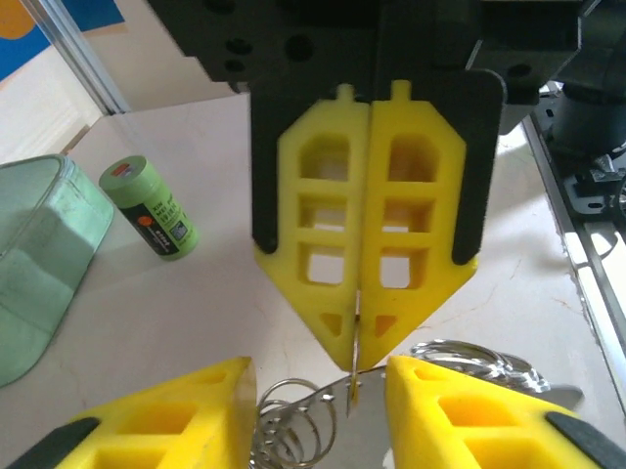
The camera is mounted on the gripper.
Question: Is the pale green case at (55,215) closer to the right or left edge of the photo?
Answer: left

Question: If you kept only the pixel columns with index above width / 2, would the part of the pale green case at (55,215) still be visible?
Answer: no

